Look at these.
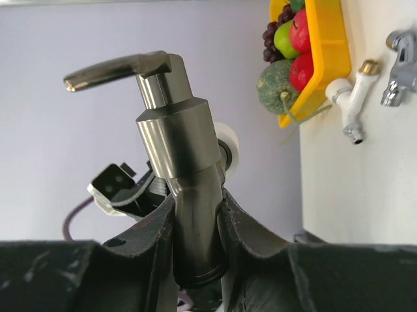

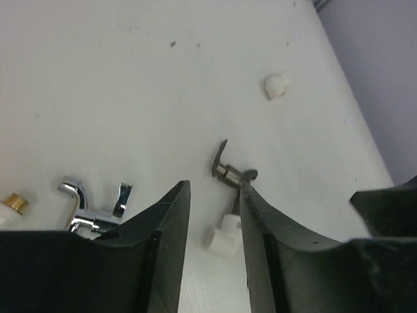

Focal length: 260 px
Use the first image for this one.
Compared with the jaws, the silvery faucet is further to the right in the image.
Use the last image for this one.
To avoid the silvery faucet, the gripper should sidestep right.
